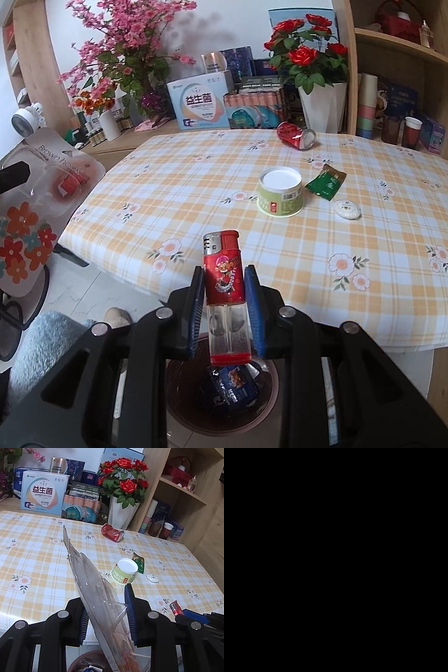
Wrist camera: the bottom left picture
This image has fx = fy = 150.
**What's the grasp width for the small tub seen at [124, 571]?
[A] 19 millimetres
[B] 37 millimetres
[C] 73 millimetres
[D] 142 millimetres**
C

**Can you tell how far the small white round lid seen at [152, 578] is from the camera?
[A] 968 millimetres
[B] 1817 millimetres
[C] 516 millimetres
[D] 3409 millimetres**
C

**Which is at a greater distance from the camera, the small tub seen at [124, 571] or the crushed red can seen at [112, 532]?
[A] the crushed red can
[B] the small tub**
A

